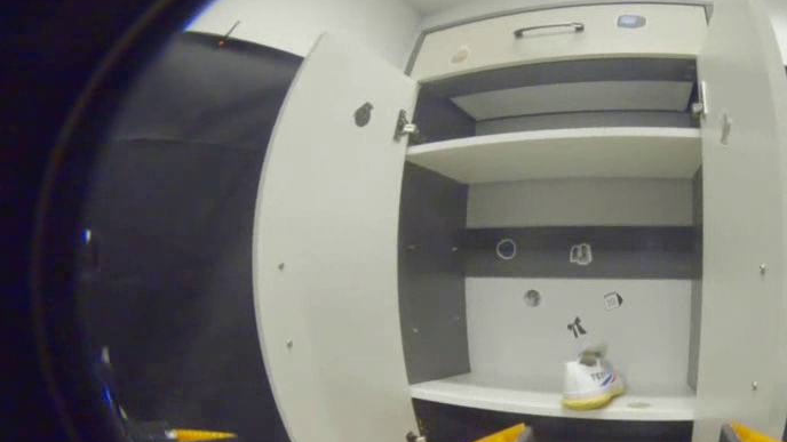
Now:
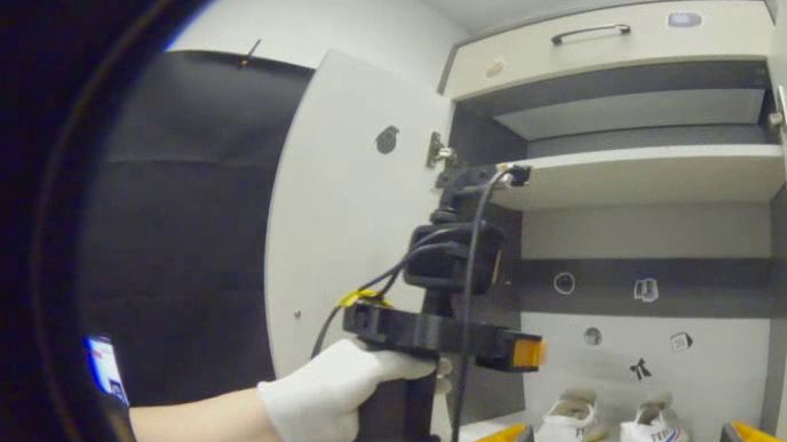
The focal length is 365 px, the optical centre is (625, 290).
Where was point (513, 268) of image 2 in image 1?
[459, 236]
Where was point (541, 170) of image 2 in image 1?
[488, 146]
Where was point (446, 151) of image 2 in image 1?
[410, 127]
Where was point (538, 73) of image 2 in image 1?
[499, 62]
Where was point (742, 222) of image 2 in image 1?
[668, 194]
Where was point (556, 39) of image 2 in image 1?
[517, 32]
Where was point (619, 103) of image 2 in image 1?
[564, 89]
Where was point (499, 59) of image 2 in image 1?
[464, 47]
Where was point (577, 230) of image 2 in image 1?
[518, 201]
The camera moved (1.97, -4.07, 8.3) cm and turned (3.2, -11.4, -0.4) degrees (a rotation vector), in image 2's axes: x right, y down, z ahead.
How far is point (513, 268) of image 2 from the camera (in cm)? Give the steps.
Same point in image 1: (459, 236)
Lens distortion: too large to triangulate
Depth by eye ≈ 71.7 cm
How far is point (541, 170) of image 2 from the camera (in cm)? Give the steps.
Same point in image 1: (488, 146)
Lens distortion: too large to triangulate
Depth by eye ≈ 45.6 cm
